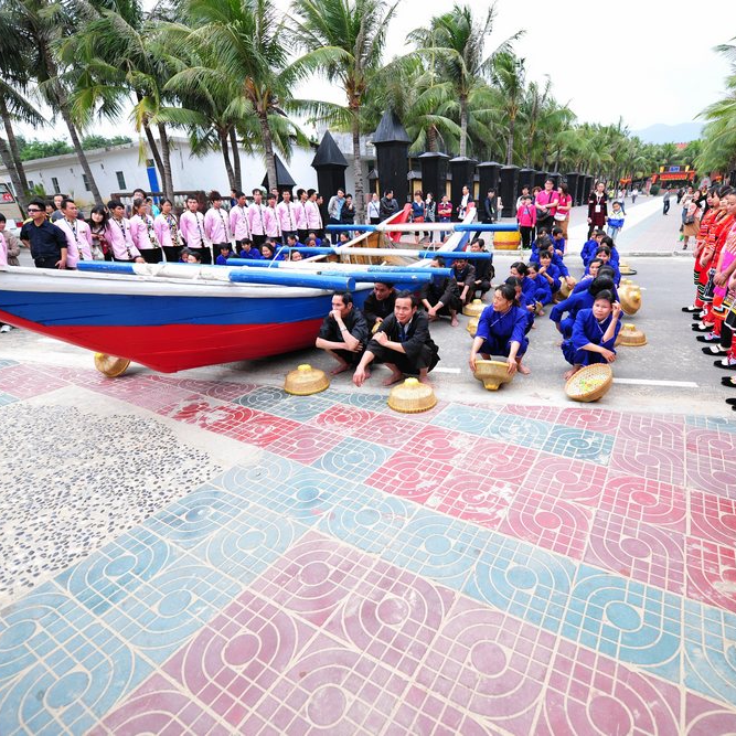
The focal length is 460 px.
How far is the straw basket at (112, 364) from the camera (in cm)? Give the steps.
Edges: (93, 358), (129, 366)
True span: about 40.4 cm
Apparent span = sqrt((129 - 93)^2 + (366 - 358)^2) = 37 px
Depth = focal length * true span / apparent span = 460 * 40.4 / 37 = 502.3 cm
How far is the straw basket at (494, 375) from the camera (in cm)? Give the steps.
Edges: (473, 375), (514, 375)
True span: about 38.8 cm
Apparent span = 514 - 473 = 41 px
Depth = focal length * true span / apparent span = 460 * 38.8 / 41 = 435.3 cm
